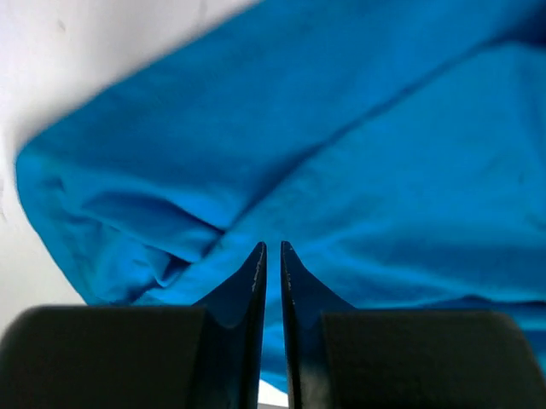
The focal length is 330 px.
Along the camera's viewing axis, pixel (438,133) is 17 cm out.
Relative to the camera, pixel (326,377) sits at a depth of 4 cm.
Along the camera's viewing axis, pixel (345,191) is 19 cm out.
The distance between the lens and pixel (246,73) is 15 cm.
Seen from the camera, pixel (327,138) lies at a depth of 17 cm.
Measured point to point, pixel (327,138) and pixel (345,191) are 4 cm apart.
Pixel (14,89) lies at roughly 14 cm from the camera.
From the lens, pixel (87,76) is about 14 cm away.
